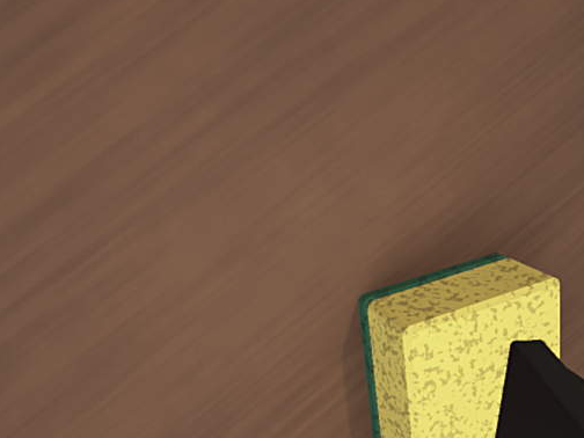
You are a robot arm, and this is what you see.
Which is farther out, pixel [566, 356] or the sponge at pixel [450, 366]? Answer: That's pixel [566, 356].
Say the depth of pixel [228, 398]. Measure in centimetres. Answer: Its depth is about 23 cm.
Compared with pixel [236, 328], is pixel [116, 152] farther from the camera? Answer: No.
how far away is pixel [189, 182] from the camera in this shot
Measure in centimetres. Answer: Roughly 20 cm.
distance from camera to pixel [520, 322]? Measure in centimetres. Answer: It's about 23 cm away.
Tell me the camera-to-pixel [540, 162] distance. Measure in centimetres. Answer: The depth is 26 cm.
